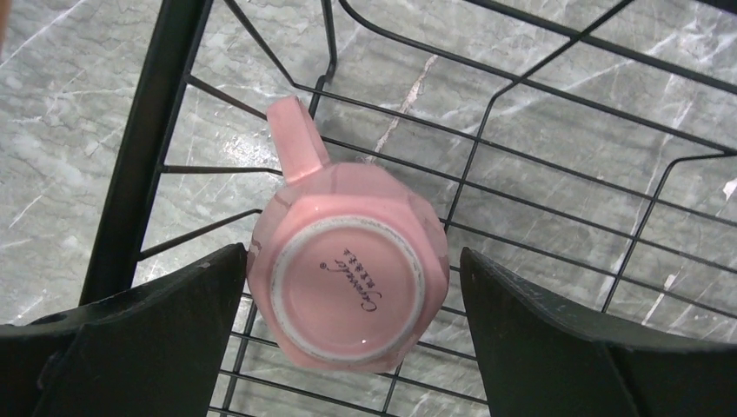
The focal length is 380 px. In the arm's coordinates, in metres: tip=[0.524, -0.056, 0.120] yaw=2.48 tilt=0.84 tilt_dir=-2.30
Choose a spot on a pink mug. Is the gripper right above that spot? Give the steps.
Pink mug: pixel (348, 273)
Going straight down, the gripper lands at: (352, 254)
Gap right in the image ≈ -0.002 m
Gap up in the image ≈ 0.000 m
Image right, in the arm's axes = (cos(yaw), sin(yaw)) = (cos(2.48), sin(2.48)) = (-0.789, 0.614)
Image up, in the arm's axes = (-sin(yaw), cos(yaw)) = (-0.614, -0.789)
Move = gap right · image right + gap up · image up = -0.002 · (-0.789, 0.614) + 0.000 · (-0.614, -0.789) = (0.002, -0.001) m
Goal = tip + move = (0.524, -0.056) + (0.002, -0.001) = (0.526, -0.057) m
Distance to move = √(0.002² + (-0.001)²) = 0.002 m
Lined up (within 0.02 m)? 0.002 < 0.02, so yes
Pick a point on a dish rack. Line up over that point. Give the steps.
Dish rack: pixel (167, 77)
Going straight down, the gripper lands at: (352, 254)
Gap right in the image ≈ -0.054 m
Gap up in the image ≈ 0.057 m
Image right, in the arm's axes = (cos(yaw), sin(yaw)) = (cos(2.48), sin(2.48)) = (-0.789, 0.614)
Image up, in the arm's axes = (-sin(yaw), cos(yaw)) = (-0.614, -0.789)
Move = gap right · image right + gap up · image up = -0.054 · (-0.789, 0.614) + 0.057 · (-0.614, -0.789) = (0.008, -0.078) m
Goal = tip + move = (0.524, -0.056) + (0.008, -0.078) = (0.532, -0.134) m
Distance to move = √(0.008² + (-0.078)²) = 0.078 m
Lined up already (within 0.02 m)? 0.078 ≥ 0.02, so no
